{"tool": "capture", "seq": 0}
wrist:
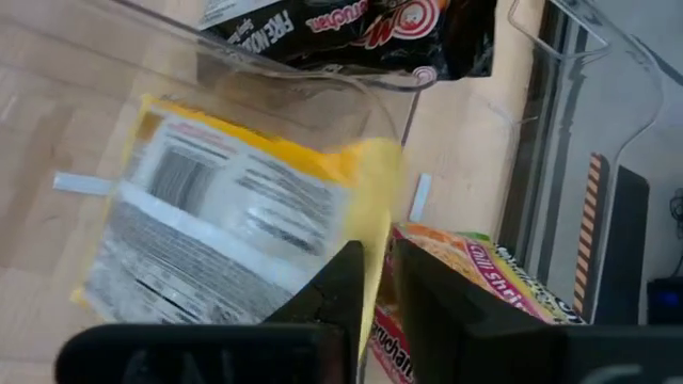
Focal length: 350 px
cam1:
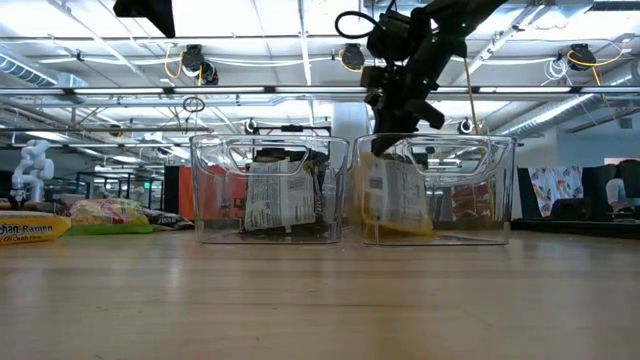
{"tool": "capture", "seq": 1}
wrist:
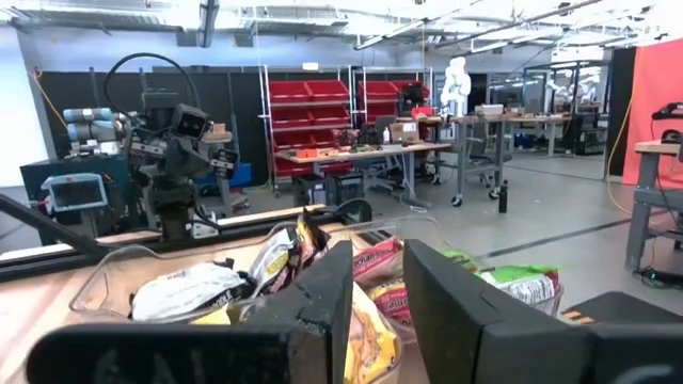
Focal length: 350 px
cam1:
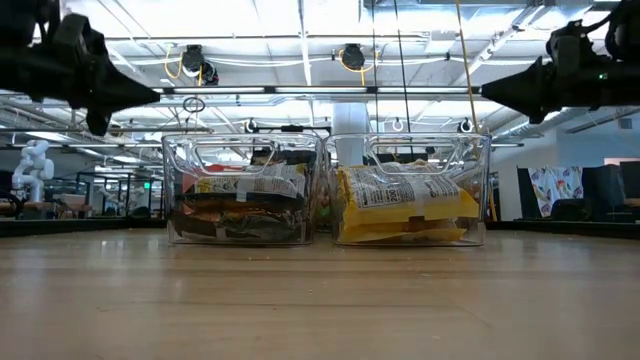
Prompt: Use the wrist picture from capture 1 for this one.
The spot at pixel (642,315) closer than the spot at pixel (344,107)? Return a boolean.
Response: True

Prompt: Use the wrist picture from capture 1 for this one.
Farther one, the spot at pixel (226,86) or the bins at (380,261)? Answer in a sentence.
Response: The spot at pixel (226,86) is further.

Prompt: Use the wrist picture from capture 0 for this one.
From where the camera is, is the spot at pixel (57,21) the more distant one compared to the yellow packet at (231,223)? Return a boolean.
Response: True

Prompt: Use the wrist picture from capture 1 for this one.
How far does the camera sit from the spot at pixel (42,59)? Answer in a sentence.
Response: I'd say 4.284 m.

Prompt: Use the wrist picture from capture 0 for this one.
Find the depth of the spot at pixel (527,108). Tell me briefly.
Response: 0.323 m or so.

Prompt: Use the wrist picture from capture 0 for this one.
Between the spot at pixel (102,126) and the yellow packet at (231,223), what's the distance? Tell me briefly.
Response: Approximately 0.126 m.

